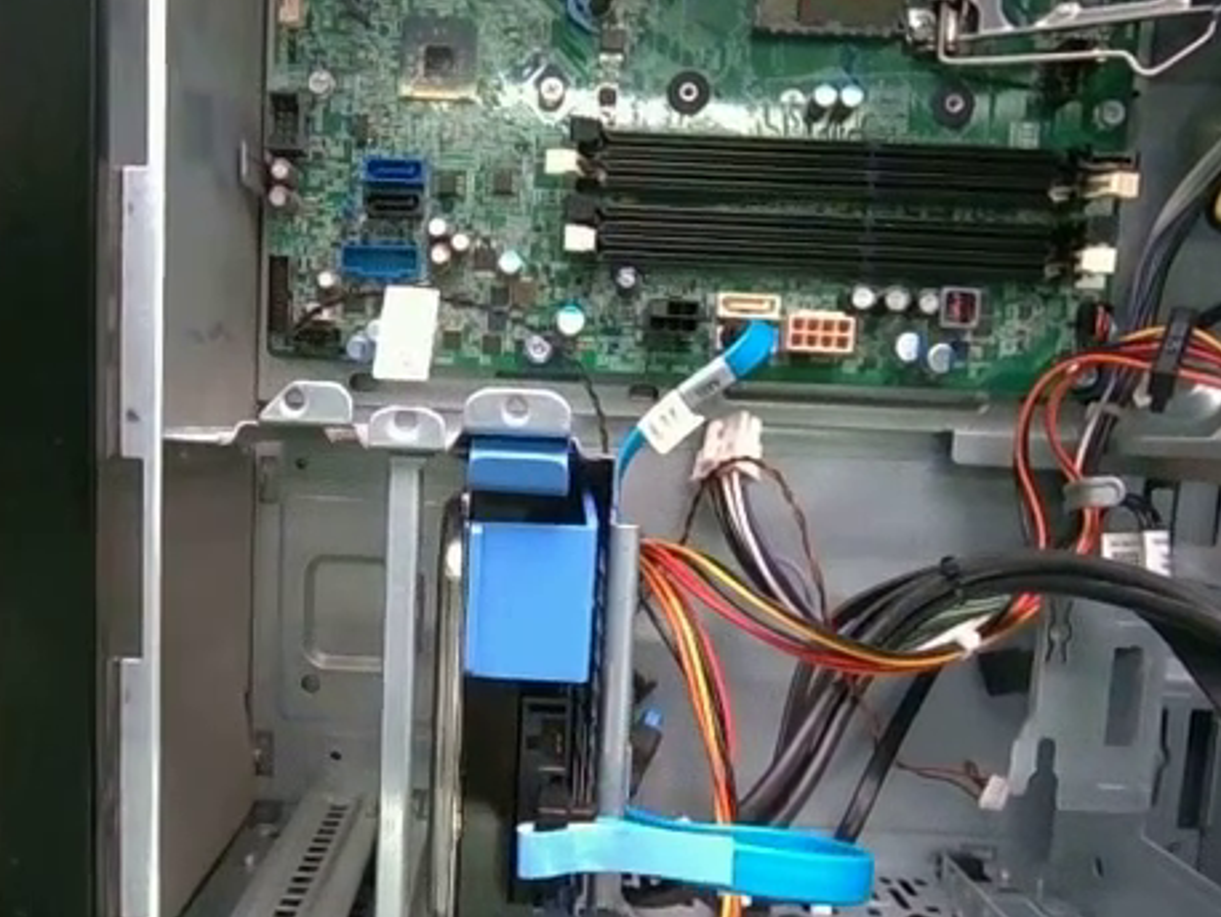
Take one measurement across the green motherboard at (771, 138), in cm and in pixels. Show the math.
Physical size ≈ 24.2 cm
Edge pixels: (267, 123), (1123, 149)
Apparent size = √((1123 − 267)² + (149 − 123)²) = 856 px
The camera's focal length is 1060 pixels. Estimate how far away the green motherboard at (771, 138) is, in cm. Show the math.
Distance from the camera = focal length × physical size ÷ apparent size = 1060 × 24.2 ÷ 856 = 30.0 cm
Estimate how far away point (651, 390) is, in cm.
31.9
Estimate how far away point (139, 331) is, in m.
0.163
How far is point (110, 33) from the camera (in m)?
0.156
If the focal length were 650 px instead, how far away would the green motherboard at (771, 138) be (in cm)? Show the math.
Distance from the camera = focal length × physical size ÷ apparent size = 650 × 24.2 ÷ 856 = 18.4 cm
